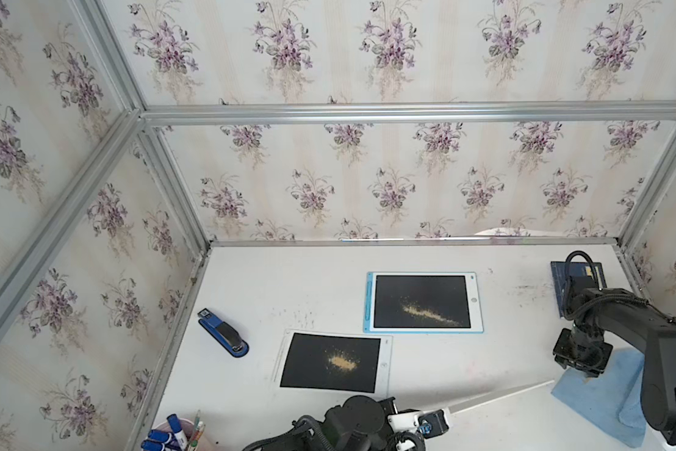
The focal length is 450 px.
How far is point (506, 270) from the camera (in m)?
1.181
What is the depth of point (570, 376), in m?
0.973
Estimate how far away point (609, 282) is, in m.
1.142
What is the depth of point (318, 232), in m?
1.250
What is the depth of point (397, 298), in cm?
110.9
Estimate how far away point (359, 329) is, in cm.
105.5
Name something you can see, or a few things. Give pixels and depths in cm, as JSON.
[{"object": "blue framed drawing tablet", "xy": [426, 302], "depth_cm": 110.6}]
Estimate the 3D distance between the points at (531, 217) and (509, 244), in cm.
9.4
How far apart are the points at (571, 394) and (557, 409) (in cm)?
4.6
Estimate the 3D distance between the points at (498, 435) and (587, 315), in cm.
31.4
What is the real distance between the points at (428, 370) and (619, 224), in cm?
71.2
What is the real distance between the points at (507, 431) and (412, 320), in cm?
33.1
